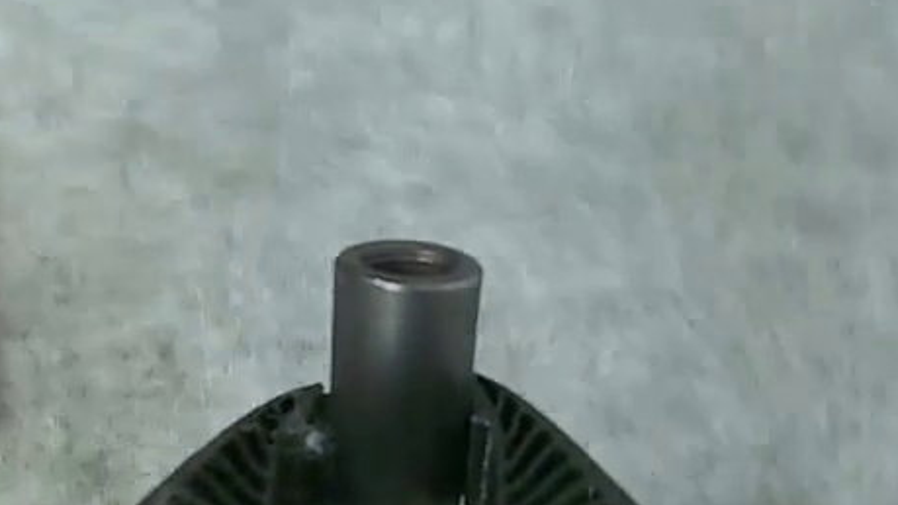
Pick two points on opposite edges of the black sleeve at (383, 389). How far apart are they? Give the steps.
Actual size ≈ 1.9 cm
Endpoints: (329, 386), (470, 394)
Size in the image = √((470 - 329)² + (394 - 386)²) = 141 px
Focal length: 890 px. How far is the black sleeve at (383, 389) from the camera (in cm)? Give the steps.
Distance from the camera = focal length × actual size / size in the image = 890 × 1.9 / 141 = 12.0 cm
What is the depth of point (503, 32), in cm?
26.8
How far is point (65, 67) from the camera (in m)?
0.261
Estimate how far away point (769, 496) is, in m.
0.259
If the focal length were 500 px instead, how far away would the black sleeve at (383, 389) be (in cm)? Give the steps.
Distance from the camera = focal length × actual size / size in the image = 500 × 1.9 / 141 = 6.7 cm
